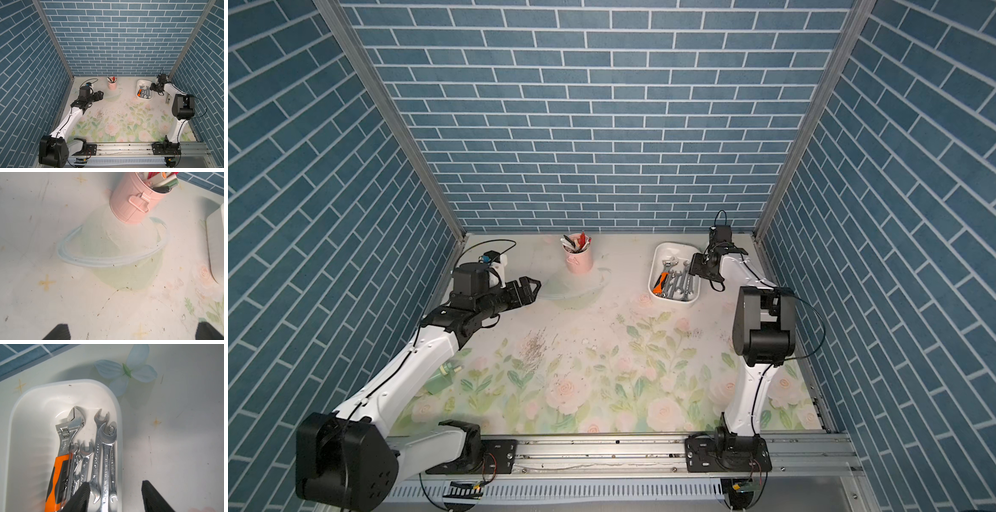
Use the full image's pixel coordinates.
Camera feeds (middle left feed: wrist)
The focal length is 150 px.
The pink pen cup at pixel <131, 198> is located 232 millimeters from the end effector's fingertips.
